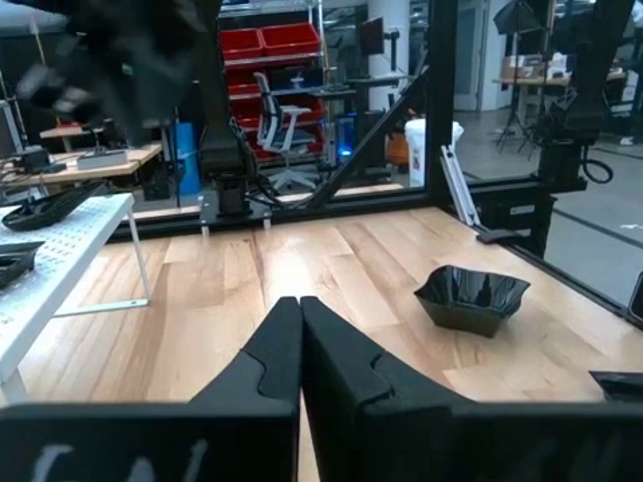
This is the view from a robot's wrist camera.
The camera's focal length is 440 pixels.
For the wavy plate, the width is 6.0 cm.
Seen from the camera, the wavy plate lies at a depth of 40.7 cm.
